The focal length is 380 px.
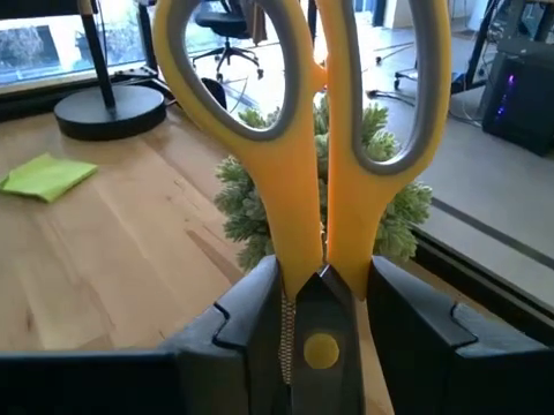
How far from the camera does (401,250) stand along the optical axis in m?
0.24

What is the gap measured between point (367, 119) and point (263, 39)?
3.56 metres

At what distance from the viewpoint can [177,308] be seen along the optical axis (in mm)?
294

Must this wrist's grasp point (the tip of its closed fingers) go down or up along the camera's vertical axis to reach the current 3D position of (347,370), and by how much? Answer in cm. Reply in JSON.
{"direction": "down", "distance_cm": 2.5}

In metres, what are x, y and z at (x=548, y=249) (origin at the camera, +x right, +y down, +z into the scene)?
(1.195, 0.185, 1.584)

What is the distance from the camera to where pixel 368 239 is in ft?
0.32

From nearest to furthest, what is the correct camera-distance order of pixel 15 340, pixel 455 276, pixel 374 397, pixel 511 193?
pixel 374 397 < pixel 15 340 < pixel 455 276 < pixel 511 193

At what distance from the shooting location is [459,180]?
2.04 metres

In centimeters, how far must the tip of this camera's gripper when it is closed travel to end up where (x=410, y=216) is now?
16.1

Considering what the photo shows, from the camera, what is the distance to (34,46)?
3060 millimetres

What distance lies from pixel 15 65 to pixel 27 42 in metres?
0.21

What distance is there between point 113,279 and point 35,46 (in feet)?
11.66

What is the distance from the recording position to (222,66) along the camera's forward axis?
3558 mm

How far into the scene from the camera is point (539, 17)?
2.61m

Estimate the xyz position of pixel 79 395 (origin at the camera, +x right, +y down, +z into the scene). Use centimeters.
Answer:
(-1.9, 1.8, 3.6)

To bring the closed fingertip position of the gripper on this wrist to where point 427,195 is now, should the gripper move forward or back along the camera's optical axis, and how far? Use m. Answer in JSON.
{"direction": "forward", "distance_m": 0.157}

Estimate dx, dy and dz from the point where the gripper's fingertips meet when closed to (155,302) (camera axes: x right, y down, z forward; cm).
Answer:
(-11.1, 5.6, 18.9)

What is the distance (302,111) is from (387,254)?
0.18 metres

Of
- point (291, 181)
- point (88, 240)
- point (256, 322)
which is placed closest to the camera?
point (256, 322)

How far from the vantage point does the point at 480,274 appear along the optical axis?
0.30m

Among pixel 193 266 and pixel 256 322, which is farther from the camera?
pixel 193 266

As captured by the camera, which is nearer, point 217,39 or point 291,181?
point 291,181

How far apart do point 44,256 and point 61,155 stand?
0.20 m

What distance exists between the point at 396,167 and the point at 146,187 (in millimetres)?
387

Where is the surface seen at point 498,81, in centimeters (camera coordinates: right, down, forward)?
(151.5, -86.6, 248.6)

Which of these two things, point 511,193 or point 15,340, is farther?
point 511,193

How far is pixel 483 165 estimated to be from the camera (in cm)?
218.0
